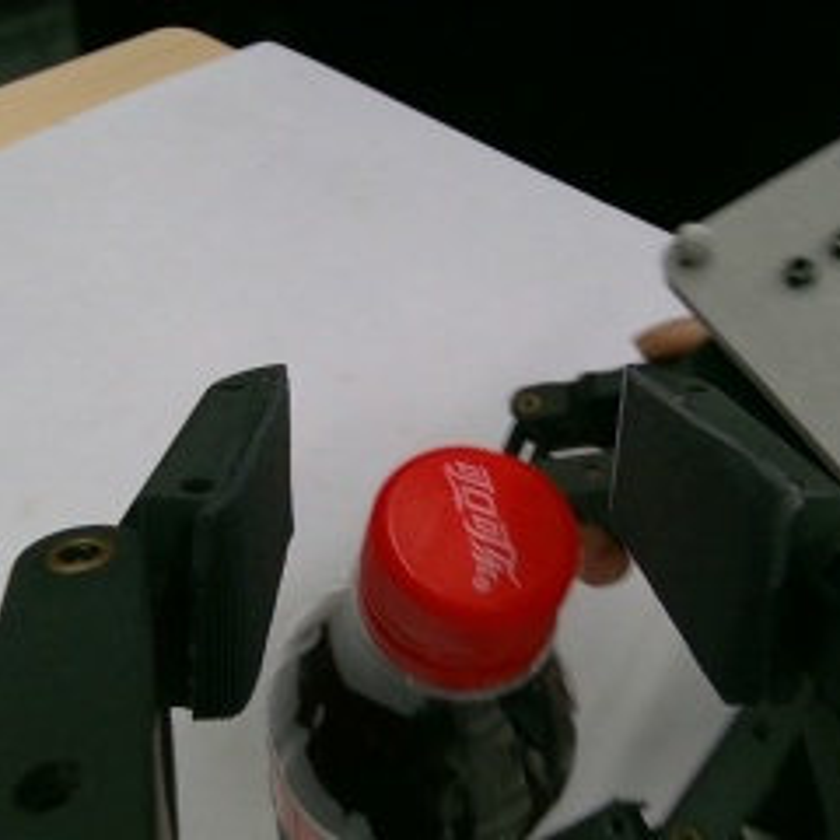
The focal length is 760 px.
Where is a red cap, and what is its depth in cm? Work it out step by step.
Location: (470, 533)
Edge pixels: (428, 679), (502, 456)
Size in pixels = √((502 − 428)² + (679 − 456)²) = 235 px
Real size ≈ 3.7 cm
Depth = focal length × real size / size in pixels = 760 × 3.7 / 235 = 12.0 cm
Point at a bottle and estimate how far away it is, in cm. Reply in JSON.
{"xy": [446, 680], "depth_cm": 11.9}
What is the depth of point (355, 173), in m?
0.496
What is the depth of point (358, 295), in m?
0.421
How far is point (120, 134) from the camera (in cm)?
48.5
